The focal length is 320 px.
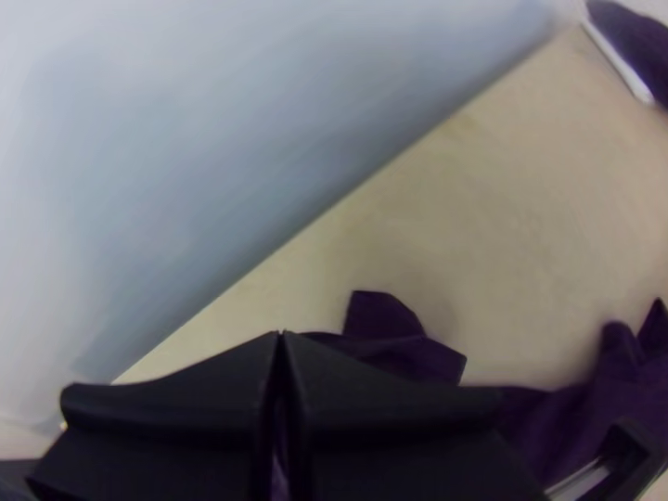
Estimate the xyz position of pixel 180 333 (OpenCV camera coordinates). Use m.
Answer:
(-0.145, 0.080, 0.274)

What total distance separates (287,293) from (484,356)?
6.72 inches

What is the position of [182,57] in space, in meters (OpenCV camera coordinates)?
(-0.120, -0.167, 0.212)

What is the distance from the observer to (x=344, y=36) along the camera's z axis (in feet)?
0.960

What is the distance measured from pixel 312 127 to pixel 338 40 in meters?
0.115

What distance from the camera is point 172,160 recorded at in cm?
28.3

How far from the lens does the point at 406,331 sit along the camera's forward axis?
23.1 centimetres

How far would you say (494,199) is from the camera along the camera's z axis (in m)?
0.258

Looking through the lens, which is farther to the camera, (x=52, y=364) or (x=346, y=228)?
(x=52, y=364)

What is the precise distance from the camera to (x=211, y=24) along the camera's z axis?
20.6 centimetres

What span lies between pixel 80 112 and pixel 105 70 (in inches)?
1.66

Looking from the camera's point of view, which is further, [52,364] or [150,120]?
[52,364]

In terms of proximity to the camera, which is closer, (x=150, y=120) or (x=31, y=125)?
(x=31, y=125)

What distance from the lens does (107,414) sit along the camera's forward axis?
0.115 feet

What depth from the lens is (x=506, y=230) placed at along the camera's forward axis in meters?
0.247

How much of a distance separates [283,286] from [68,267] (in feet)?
0.860

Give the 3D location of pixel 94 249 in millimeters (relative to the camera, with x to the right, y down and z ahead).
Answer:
(-269, -3, 289)

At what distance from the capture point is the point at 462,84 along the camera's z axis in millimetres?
478

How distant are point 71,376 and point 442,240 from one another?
639 millimetres

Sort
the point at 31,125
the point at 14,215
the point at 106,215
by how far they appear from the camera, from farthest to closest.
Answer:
the point at 106,215 → the point at 14,215 → the point at 31,125

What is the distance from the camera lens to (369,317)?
0.239 m

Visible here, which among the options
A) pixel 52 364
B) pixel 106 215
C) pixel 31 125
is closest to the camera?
pixel 31 125

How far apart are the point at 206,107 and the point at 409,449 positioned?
1.008 feet
